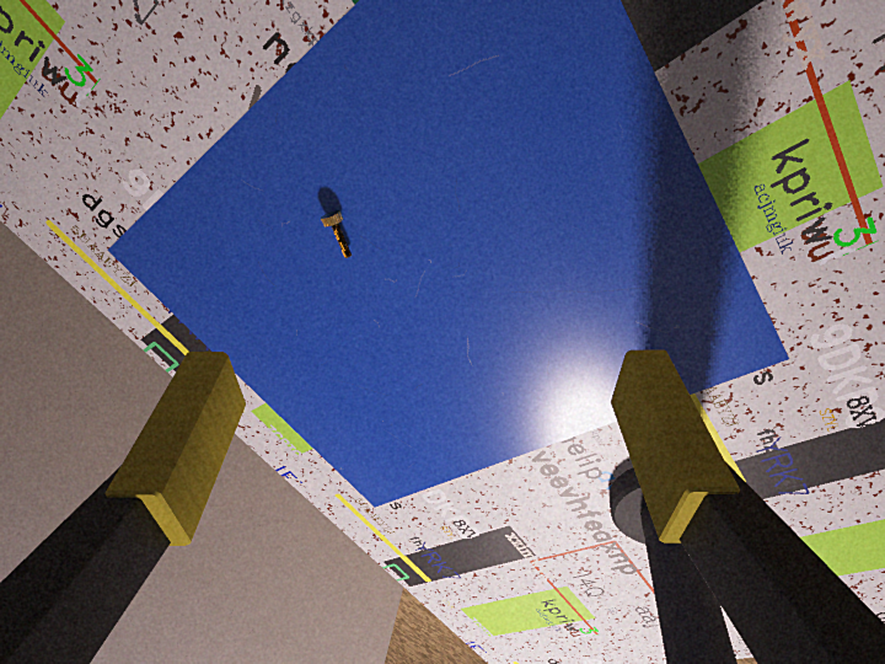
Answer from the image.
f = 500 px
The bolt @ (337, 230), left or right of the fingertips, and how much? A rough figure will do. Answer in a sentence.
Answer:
The side offset from the fingertips to the bolt @ (337, 230) works out to 7cm to the left.
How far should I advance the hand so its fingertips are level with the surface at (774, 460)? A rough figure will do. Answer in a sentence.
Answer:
The forward distance from the fingertips along the gripper's axis to the surface at (774, 460) is 16cm.
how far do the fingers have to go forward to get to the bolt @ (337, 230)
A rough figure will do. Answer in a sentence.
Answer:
Along the gripper's pointing direction, the bolt @ (337, 230) lies ahead of the fingertips by 23cm.
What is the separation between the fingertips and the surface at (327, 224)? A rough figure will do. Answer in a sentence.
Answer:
The surface at (327, 224) lies roughly 25cm from the fingertips.
